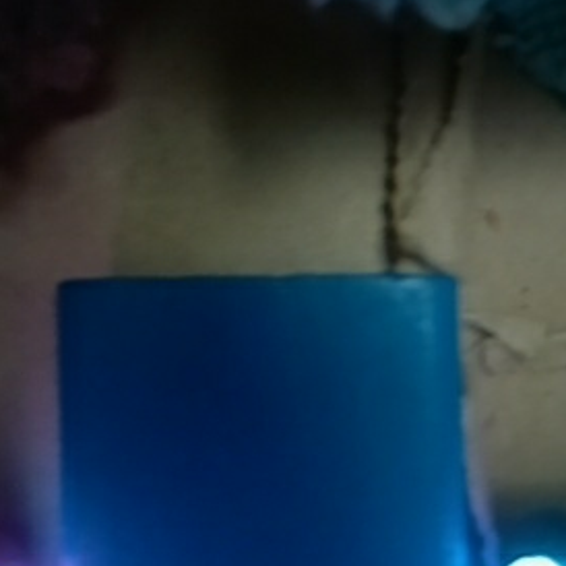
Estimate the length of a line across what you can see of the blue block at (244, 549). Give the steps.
Physical size: about 3.9 cm
Edge pixels: (66, 553), (470, 544)
Size in pixels = sqrt((470 - 66)^2 + (553 - 544)^2) = 404 px
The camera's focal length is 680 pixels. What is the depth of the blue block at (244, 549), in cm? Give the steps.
Distance = focal length * physical size / size in pixels = 680 * 3.9 / 404 = 6.6 cm
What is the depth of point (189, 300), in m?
0.065
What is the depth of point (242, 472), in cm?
6.5
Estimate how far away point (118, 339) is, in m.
0.064
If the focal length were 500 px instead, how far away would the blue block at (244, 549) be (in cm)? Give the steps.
Distance = focal length * physical size / size in pixels = 500 * 3.9 / 404 = 4.8 cm
